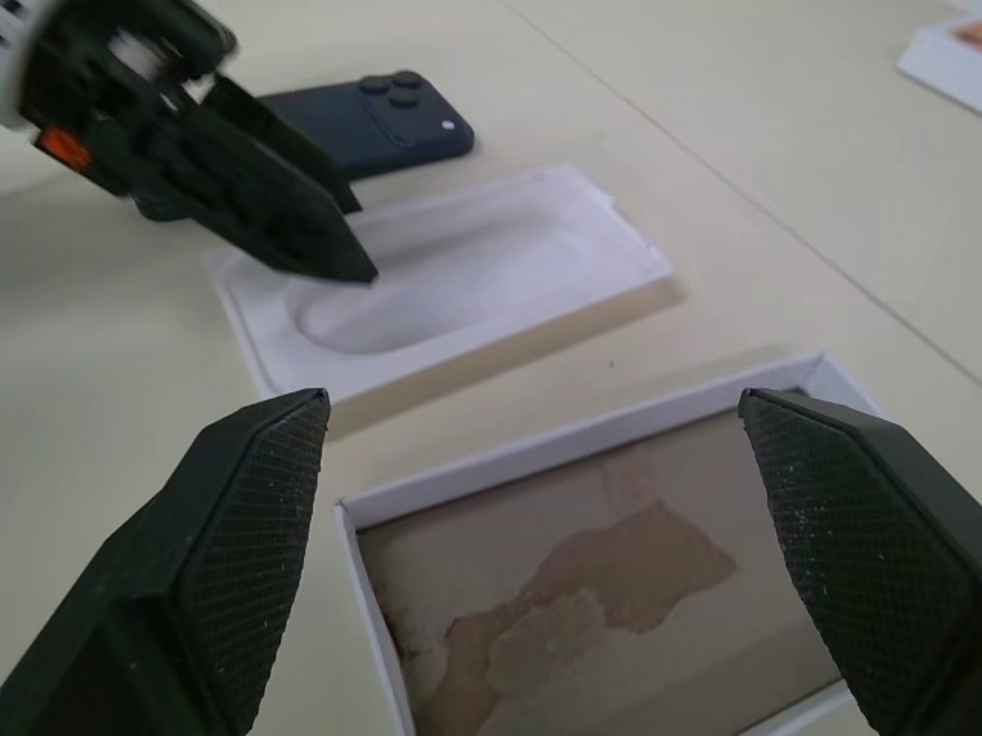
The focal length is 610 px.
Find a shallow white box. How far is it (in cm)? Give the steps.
Pixel: (485, 261)
Edges: (237, 336), (636, 233)
Apparent span = sqrt((636 - 237)^2 + (336 - 233)^2) = 412 px
Actual span ≈ 17.4 cm
Depth = focal length * actual span / apparent span = 610 * 17.4 / 412 = 25.8 cm
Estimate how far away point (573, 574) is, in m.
0.17
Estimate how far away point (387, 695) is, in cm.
14.7
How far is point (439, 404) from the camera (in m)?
0.20
